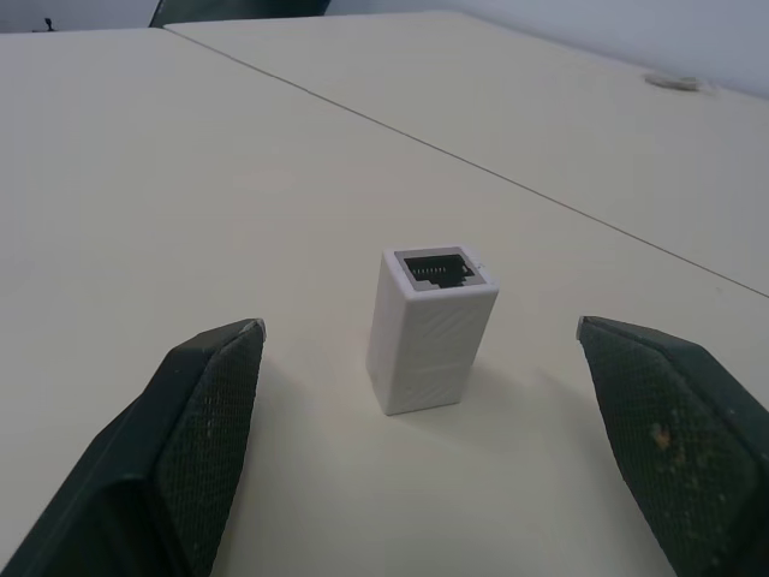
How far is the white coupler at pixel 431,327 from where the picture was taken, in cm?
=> About 9 cm.
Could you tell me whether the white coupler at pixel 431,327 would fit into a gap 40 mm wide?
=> Yep.
